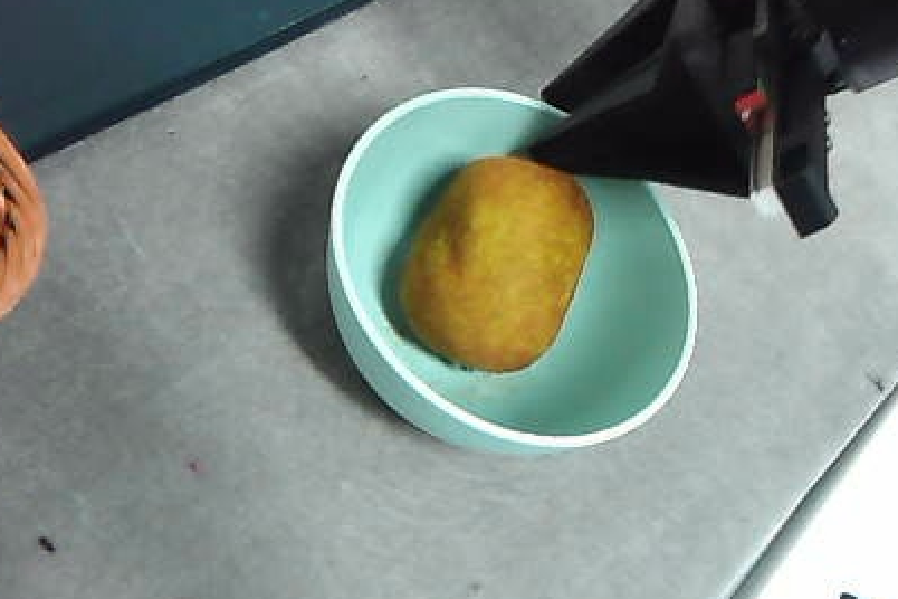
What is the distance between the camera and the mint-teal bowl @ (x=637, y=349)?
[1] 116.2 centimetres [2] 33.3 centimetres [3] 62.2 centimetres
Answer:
2
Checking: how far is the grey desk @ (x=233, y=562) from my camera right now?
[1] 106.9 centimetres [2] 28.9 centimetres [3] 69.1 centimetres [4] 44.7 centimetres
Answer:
2
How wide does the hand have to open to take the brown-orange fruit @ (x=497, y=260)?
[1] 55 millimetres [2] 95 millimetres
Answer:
1
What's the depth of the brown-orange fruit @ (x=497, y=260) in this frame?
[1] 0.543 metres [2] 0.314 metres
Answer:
2
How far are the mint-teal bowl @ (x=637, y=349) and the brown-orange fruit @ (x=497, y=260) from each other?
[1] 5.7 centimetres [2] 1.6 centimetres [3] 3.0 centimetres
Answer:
1
